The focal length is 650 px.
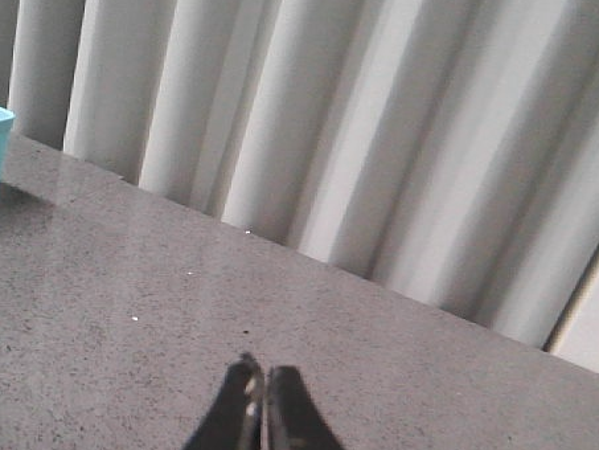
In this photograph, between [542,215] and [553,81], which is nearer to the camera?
[553,81]

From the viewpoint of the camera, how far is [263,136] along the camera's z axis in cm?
76.6

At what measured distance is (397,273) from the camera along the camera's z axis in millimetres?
802

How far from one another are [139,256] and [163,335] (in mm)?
139

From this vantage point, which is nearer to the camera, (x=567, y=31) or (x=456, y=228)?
(x=567, y=31)

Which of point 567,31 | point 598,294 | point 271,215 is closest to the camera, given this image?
point 567,31

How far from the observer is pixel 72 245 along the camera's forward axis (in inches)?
25.60

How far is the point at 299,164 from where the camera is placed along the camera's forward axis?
79.1cm

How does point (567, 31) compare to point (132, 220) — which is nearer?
point (567, 31)

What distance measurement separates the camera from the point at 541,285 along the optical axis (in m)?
0.738

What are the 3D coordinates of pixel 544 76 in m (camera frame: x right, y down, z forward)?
(0.245, -0.149, 0.668)

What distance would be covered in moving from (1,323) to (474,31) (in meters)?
0.546

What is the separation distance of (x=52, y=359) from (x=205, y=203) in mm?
382

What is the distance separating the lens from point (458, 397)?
604mm

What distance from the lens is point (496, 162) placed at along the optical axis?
27.66 inches

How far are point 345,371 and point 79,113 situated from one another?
48.9 centimetres

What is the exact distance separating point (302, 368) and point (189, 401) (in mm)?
118

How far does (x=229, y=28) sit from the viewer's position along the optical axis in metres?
0.761

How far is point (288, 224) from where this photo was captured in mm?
823

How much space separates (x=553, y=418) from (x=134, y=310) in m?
0.400

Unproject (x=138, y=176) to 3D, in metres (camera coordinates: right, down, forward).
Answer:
(-0.218, -0.065, 0.864)

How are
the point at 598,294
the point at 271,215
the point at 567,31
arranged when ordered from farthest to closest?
the point at 271,215 → the point at 598,294 → the point at 567,31

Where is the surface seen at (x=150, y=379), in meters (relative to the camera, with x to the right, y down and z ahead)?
(-0.117, 0.121, 0.503)
